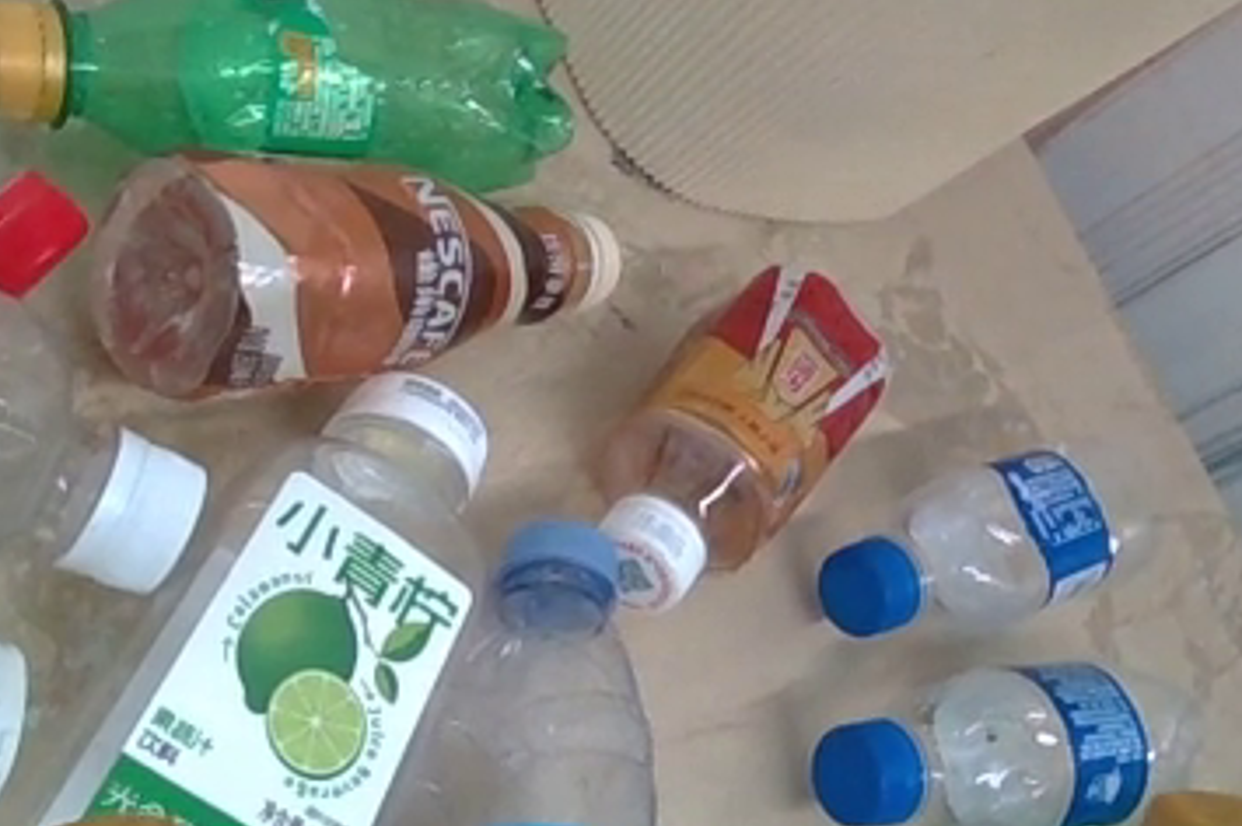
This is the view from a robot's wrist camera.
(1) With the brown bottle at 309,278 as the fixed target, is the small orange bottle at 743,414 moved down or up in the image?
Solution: Up.
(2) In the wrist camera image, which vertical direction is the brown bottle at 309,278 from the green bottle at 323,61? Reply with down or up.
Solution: Down.
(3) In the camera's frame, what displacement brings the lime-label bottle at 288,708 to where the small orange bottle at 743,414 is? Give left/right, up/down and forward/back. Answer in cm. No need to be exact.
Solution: Right: 10 cm, up: 6 cm, forward: 11 cm.
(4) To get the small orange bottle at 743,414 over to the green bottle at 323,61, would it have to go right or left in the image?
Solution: Left.
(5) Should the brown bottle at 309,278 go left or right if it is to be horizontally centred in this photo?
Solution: Right.
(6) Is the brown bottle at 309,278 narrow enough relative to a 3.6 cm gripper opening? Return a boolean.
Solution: False
